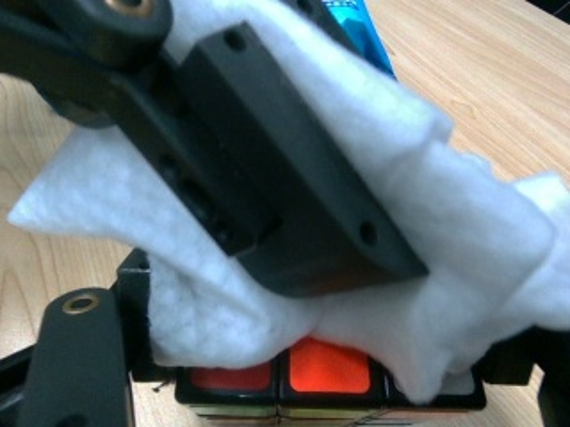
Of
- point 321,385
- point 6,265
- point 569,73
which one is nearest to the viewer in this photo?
point 321,385

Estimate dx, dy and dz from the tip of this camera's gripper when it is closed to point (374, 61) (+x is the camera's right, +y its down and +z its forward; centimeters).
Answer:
(4.5, -9.4, 11.1)

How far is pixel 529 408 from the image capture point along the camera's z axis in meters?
0.150

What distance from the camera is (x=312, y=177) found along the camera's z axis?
1.56 inches

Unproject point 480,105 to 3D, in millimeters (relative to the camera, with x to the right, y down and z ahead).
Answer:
(136, -75, 272)

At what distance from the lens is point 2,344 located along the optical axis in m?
0.145

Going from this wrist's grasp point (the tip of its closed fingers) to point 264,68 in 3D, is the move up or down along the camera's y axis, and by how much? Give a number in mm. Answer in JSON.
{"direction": "up", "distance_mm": 21}

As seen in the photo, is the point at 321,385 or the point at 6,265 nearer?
the point at 321,385

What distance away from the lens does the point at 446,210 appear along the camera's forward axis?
41mm

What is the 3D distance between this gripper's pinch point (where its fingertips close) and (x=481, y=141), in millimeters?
187

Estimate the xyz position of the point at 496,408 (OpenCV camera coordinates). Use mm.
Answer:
(81, 75, 148)

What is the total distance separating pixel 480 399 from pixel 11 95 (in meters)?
0.284

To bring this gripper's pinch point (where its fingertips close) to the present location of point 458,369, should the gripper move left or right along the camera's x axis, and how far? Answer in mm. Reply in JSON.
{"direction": "right", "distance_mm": 24}

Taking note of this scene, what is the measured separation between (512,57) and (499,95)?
0.206 feet

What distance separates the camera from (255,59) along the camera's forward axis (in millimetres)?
38

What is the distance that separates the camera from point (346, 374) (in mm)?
69

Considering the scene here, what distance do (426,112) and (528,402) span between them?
0.161 meters

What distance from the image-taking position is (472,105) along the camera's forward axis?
0.271 metres

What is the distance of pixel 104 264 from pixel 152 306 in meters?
0.117

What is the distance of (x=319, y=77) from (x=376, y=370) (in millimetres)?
53

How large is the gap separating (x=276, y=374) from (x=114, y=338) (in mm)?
29

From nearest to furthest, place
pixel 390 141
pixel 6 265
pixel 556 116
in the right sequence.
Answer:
pixel 390 141, pixel 6 265, pixel 556 116

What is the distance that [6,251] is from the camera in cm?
16.9

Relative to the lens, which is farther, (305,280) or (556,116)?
(556,116)

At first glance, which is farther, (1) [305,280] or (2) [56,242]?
(2) [56,242]

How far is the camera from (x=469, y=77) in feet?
0.963

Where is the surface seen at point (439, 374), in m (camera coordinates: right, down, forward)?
(0.024, 0.025, 0.060)
